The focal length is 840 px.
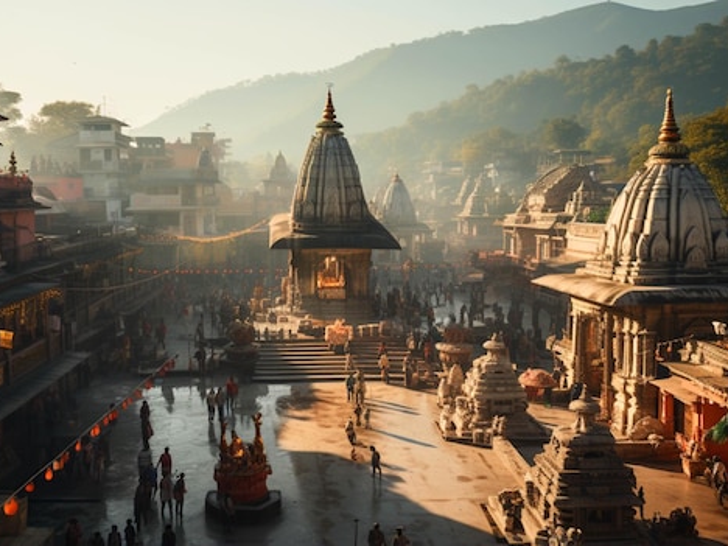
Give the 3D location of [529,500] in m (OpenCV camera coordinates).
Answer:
(3.65, 5.01, 18.60)

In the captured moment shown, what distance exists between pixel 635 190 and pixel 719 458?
9.35 meters

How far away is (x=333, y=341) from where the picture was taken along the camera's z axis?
118 ft

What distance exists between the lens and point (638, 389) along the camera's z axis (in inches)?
1010

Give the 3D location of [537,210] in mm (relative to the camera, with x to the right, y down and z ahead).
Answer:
(13311, -4784, 64912)

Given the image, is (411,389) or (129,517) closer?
(129,517)

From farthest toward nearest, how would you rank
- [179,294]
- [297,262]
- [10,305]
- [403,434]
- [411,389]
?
[179,294], [297,262], [411,389], [403,434], [10,305]

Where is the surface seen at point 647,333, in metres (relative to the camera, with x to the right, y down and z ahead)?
(8.51, 1.82, 25.49)

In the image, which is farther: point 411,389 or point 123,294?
point 123,294

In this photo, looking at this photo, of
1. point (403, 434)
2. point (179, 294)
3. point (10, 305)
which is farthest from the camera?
point (179, 294)

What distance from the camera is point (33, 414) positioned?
82.0ft

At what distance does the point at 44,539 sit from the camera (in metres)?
16.7

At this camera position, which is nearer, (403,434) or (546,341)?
(403,434)

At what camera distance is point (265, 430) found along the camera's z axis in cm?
2662

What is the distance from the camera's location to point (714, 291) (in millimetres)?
25750

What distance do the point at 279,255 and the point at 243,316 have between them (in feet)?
95.3

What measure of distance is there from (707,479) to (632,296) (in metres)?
5.81

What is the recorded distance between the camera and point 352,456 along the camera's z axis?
945 inches

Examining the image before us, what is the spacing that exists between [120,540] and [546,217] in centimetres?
4778

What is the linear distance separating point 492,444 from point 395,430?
10.5ft

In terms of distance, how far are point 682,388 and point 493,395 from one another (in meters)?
5.46

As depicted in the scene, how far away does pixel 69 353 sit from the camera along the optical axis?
1095 inches

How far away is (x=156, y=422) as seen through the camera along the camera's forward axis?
27.5 meters
